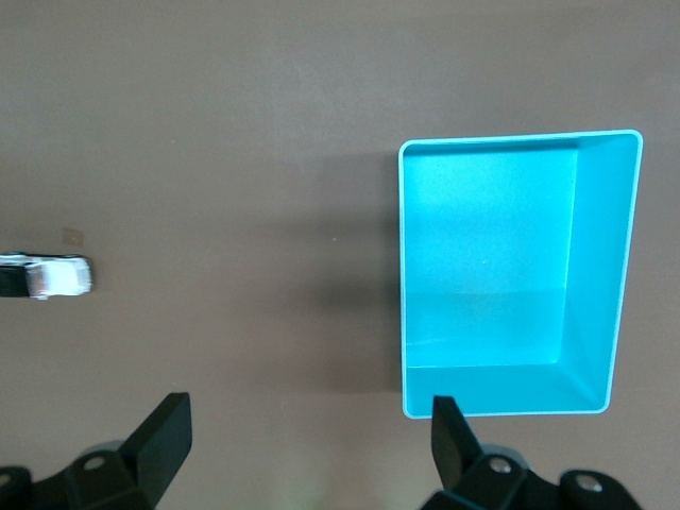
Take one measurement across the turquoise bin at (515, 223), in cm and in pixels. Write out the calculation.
Physical span ≈ 25.1 cm
Edge pixels: (401, 275), (625, 271)
Span in pixels = √((625 − 401)² + (275 − 271)²) = 224 px
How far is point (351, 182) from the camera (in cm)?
52.0
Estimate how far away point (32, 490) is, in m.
0.10
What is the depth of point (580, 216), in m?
0.51
